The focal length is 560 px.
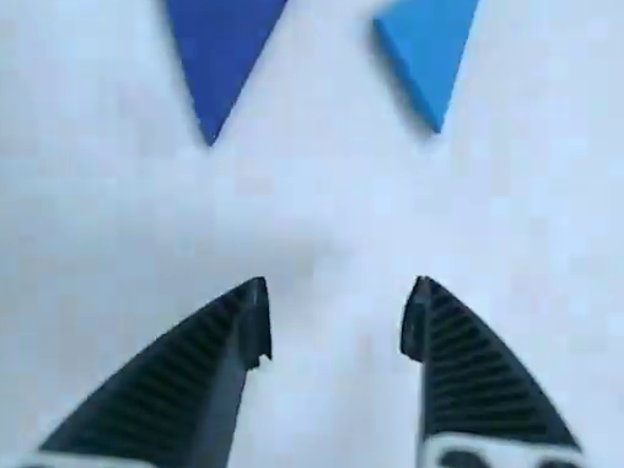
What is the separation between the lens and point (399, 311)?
0.17 m

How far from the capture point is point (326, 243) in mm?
160

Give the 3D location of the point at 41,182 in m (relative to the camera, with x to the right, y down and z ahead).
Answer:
(-0.079, -0.015, 0.160)

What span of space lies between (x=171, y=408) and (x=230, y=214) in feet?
0.24

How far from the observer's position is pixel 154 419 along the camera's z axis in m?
0.09

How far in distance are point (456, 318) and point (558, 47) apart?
8.3 centimetres

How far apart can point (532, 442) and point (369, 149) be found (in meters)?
0.09

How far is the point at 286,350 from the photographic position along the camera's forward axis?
16.8cm

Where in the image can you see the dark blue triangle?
(231, 7)

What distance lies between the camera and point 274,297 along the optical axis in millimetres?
164

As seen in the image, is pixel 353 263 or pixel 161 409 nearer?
pixel 161 409

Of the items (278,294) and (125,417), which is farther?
(278,294)

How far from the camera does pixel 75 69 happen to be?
6.04 inches

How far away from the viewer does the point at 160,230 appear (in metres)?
0.16

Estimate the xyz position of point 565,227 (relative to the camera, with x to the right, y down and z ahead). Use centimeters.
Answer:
(7.0, -0.2, 15.9)

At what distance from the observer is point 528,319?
0.17 metres

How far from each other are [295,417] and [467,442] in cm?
9.8

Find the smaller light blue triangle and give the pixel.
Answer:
[435,26]

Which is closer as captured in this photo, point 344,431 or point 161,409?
point 161,409
